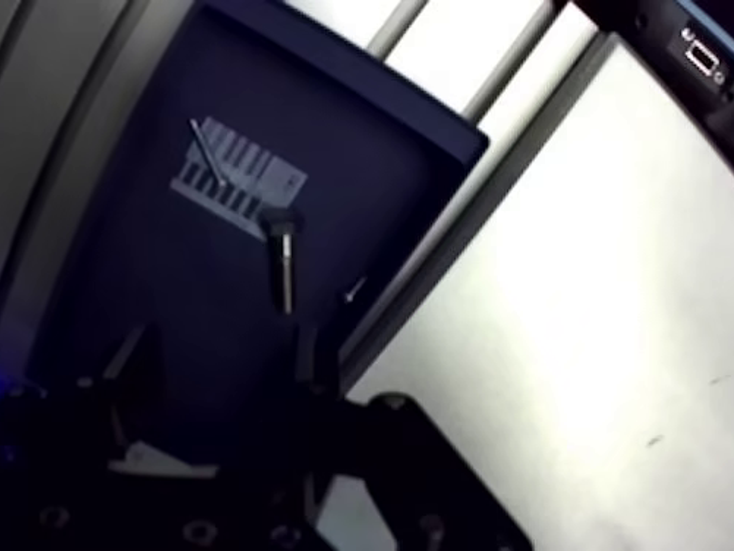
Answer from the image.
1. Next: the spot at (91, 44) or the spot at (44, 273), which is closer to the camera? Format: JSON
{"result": "spot at (91, 44)"}
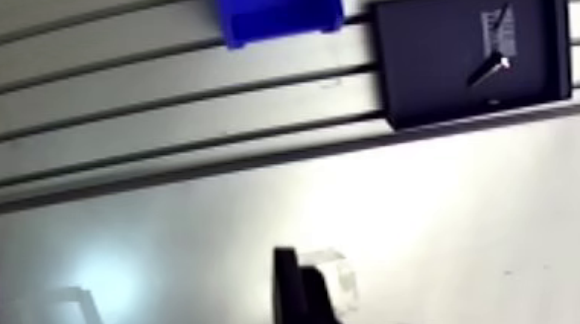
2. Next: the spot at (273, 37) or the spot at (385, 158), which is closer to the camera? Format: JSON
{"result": "spot at (273, 37)"}
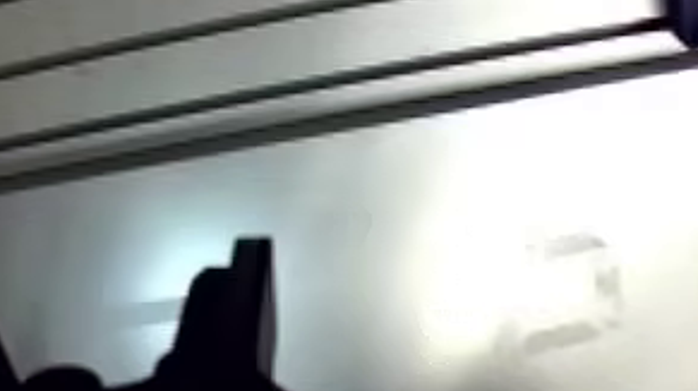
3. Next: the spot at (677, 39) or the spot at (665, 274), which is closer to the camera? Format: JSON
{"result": "spot at (677, 39)"}
